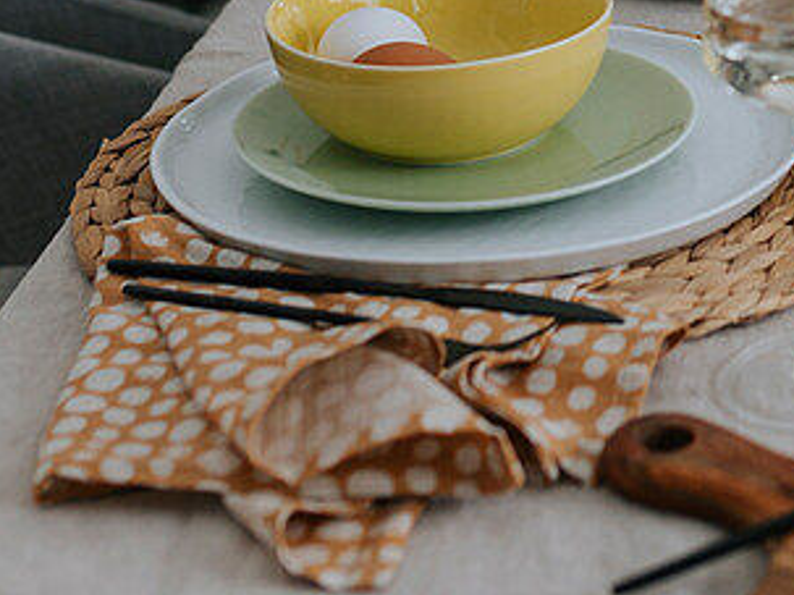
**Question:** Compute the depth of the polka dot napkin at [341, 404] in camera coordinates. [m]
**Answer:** Roughly 1.335 m.

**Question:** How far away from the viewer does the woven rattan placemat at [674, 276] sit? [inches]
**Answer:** Around 58.0 in.

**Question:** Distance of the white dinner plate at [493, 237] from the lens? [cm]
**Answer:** 148.2 cm from the camera.

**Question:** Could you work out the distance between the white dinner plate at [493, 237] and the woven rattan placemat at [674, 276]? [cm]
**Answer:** It's about 7.8 cm.

